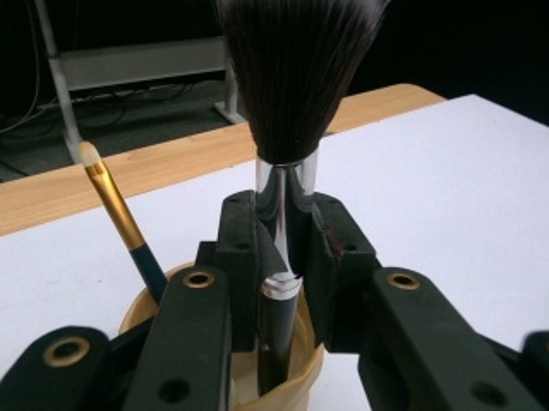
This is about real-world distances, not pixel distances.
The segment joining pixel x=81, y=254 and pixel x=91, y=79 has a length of 141 cm.
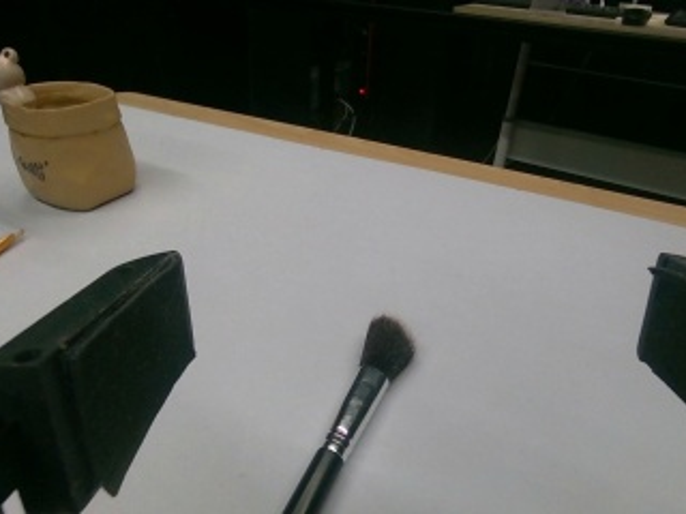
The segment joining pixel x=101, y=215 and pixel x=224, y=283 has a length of 14 cm.
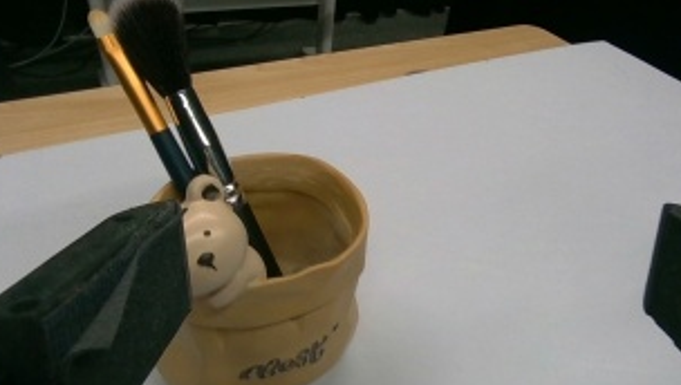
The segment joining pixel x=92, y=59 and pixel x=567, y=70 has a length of 173 cm.
